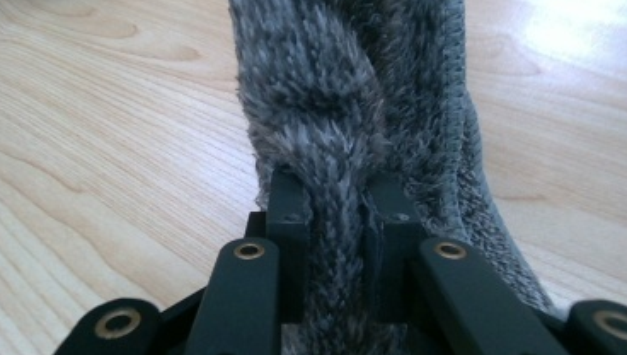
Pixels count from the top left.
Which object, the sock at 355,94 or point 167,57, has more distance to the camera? The farther one is point 167,57.
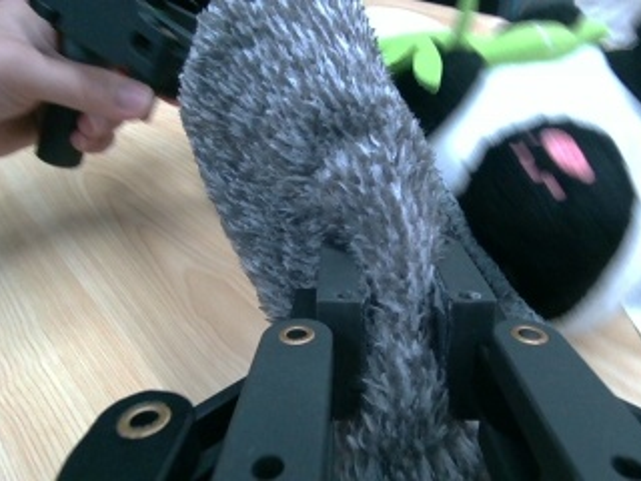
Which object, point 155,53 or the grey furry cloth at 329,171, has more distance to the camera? The farther one is point 155,53.
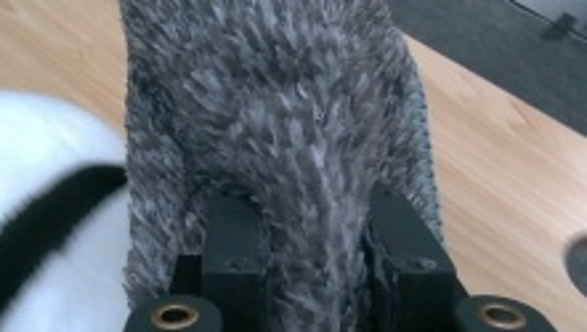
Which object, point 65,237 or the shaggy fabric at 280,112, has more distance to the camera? The farther one is point 65,237.
